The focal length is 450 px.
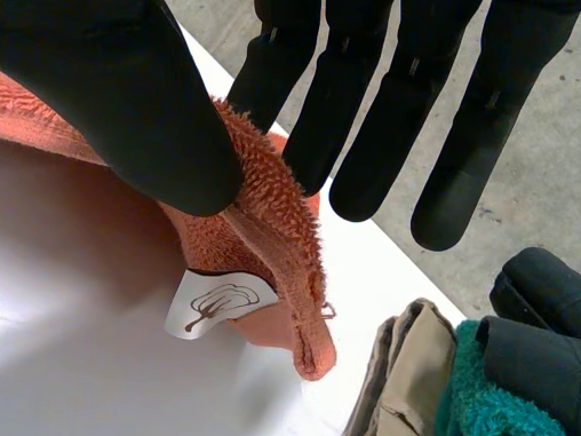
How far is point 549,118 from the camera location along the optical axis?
0.491 m

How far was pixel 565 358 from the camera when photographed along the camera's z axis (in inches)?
6.70

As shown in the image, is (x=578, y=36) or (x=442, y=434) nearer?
(x=442, y=434)

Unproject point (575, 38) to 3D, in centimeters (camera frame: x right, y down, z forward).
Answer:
(29.6, -18.6, 46.6)

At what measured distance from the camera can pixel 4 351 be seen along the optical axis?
14.7 centimetres

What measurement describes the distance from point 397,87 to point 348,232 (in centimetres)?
35.9

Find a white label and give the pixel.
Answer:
(215, 303)

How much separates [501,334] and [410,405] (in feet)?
0.204

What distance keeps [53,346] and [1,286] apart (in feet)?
0.094

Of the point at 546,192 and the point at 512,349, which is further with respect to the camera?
the point at 546,192

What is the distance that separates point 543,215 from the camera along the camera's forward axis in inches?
20.46

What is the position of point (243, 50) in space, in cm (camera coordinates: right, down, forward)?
(-6.4, -22.5, 61.6)

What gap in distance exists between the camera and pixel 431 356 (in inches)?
10.81

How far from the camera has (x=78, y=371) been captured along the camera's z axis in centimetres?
16.0

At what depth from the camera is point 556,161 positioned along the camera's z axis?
0.500 m

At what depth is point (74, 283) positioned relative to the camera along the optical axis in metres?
0.183

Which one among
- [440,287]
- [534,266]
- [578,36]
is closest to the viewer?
[534,266]

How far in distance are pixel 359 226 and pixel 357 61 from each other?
1.334 feet
